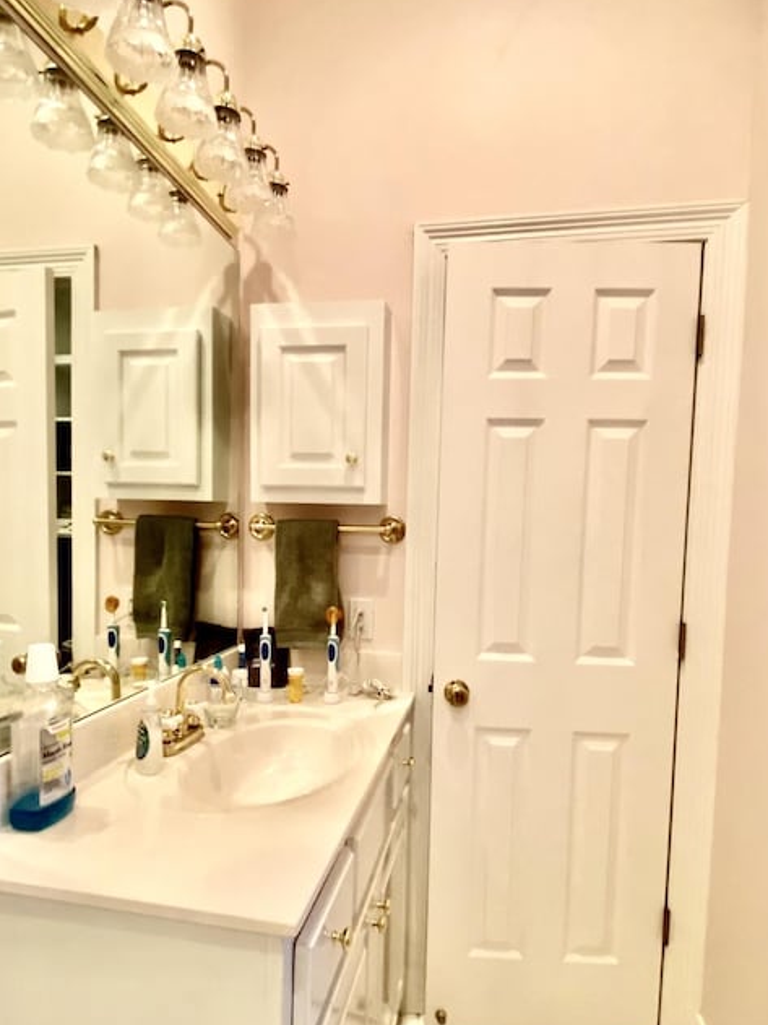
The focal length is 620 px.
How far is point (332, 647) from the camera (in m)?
1.618
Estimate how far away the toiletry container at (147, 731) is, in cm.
114.6
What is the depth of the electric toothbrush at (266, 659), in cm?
162.9
